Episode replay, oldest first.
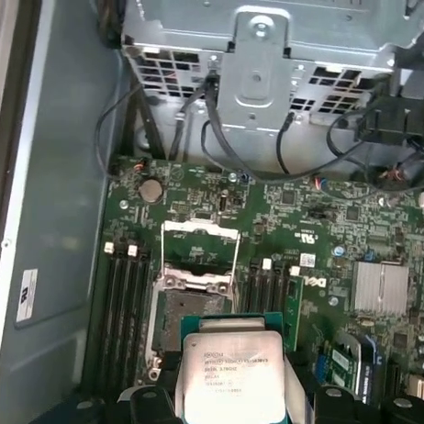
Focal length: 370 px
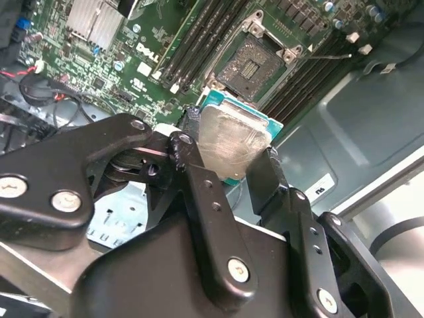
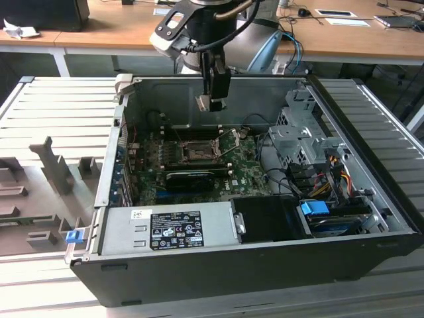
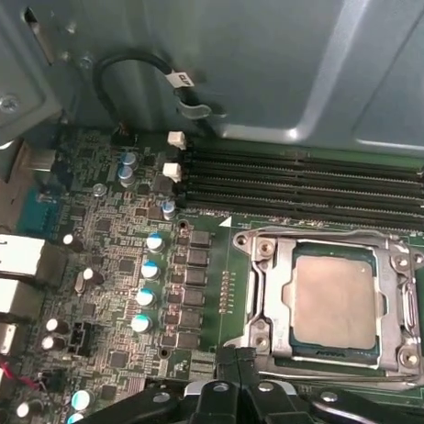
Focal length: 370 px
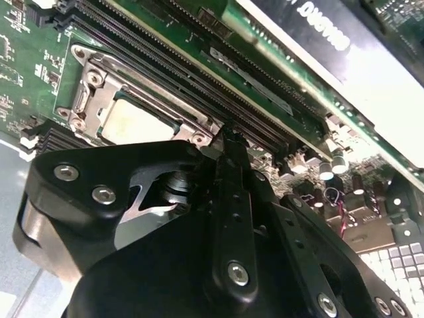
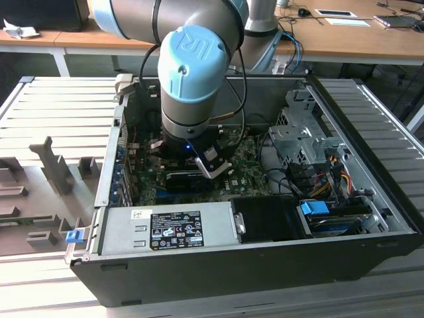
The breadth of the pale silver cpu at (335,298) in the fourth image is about 3.9 cm.
